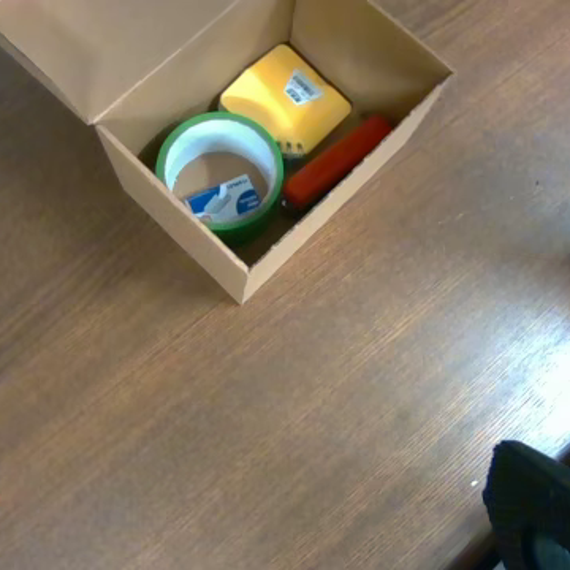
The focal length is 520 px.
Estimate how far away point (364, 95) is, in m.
0.41
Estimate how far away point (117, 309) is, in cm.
39.1
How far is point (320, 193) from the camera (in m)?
0.38
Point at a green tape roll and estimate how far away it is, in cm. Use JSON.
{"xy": [216, 132], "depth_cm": 38.7}
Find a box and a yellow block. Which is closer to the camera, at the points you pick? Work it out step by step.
Box: at (138, 60), depth ≈ 32.7 cm
Yellow block: at (279, 94), depth ≈ 40.5 cm
Comparison: 32.7 < 40.5
Closer to the camera: box
